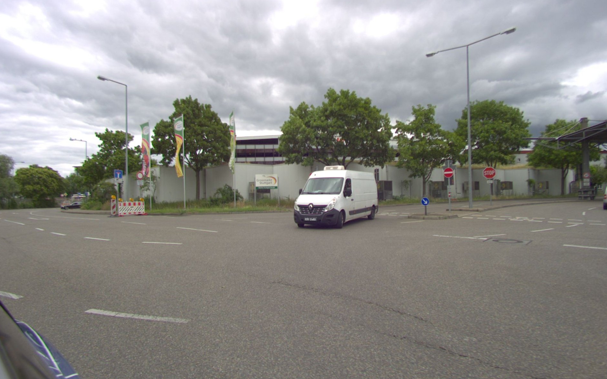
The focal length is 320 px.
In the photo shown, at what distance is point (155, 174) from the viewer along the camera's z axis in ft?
113

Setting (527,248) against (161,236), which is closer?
(527,248)

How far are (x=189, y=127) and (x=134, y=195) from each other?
1435 centimetres

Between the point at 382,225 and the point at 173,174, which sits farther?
the point at 173,174

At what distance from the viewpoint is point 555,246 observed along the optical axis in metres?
7.69

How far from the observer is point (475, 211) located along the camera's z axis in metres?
20.0

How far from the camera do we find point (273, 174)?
2945 centimetres

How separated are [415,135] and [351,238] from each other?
29.8m

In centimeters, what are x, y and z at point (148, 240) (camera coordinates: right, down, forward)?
(-491, 156, 1010)

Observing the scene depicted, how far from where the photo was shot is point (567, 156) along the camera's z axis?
158ft

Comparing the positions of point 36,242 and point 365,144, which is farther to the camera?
point 365,144

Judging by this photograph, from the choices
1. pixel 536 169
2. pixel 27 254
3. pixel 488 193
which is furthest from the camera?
pixel 536 169

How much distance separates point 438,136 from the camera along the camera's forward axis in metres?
36.0

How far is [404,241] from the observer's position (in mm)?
8810

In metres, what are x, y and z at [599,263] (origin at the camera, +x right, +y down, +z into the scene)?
(5.40, 1.32, 5.92)

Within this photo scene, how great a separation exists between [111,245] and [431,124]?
34.8 meters

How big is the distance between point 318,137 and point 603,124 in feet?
93.8

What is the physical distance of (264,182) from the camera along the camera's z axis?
2937 cm

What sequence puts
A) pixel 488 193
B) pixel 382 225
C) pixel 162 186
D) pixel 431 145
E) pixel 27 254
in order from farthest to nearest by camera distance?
pixel 488 193 → pixel 431 145 → pixel 162 186 → pixel 382 225 → pixel 27 254

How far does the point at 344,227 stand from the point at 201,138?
21.8 metres

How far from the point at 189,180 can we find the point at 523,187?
46.9m

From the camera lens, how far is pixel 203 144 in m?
29.8

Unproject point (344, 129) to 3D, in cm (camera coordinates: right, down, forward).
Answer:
(349, -490, 2709)
